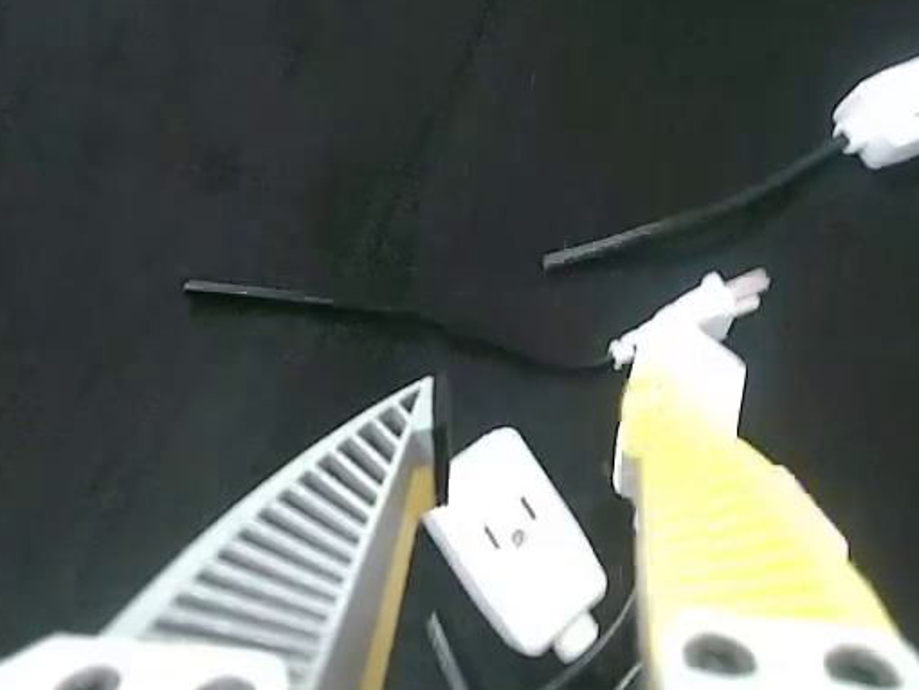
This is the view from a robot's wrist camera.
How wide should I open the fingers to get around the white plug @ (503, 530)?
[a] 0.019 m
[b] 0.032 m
b
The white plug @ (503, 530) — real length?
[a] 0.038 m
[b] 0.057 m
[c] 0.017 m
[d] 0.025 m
b
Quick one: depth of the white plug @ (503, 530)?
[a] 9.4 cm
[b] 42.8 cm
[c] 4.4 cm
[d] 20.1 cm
d
